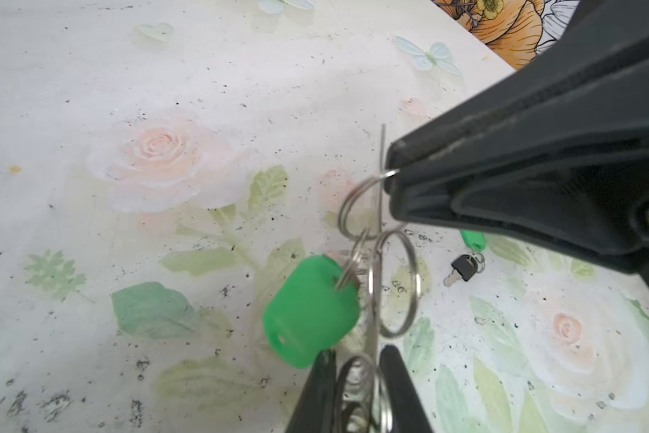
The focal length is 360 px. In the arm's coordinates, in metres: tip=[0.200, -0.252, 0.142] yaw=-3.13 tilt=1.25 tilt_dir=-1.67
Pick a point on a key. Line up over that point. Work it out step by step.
Key: at (466, 264)
Going straight down, the gripper lands at: (361, 369)
Error right in the picture ≈ 0.143 m
Error up in the picture ≈ 0.128 m
Picture right, in the arm's axes = (cos(yaw), sin(yaw)) = (cos(-3.13), sin(-3.13)) = (-1.000, -0.012)
Picture up, in the arm's axes = (-sin(yaw), cos(yaw)) = (0.012, -1.000)
Move = error right × picture right + error up × picture up = 0.143 × (-1.000, -0.012) + 0.128 × (0.012, -1.000) = (-0.141, -0.130) m
Goal = tip + move = (0.200, -0.252) + (-0.141, -0.130) = (0.059, -0.382) m
Distance to move = √((-0.141)² + (-0.130)²) = 0.192 m
Already lined up (within 0.02 m)? 0.192 ≥ 0.02, so no
